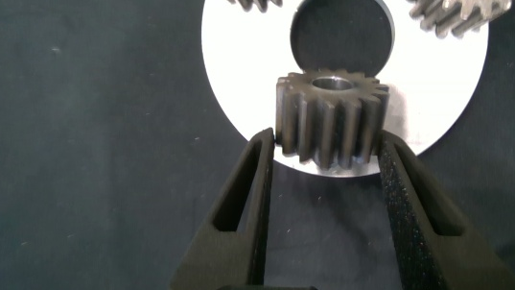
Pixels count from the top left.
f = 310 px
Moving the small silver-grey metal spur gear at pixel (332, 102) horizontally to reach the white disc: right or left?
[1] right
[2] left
[1] right
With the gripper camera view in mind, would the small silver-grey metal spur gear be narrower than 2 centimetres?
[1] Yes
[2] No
[2] No
